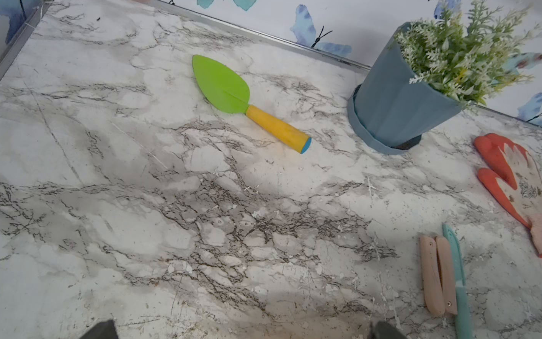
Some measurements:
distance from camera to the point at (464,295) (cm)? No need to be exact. Approximately 38 centimetres.
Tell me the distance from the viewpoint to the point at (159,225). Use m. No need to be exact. Approximately 0.28 metres.
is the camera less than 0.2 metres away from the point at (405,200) Nope.
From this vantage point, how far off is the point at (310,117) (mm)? Approximately 435 millimetres.
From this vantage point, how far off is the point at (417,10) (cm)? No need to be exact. Approximately 50 centimetres.
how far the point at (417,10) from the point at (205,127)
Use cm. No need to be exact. Approximately 42 centimetres.
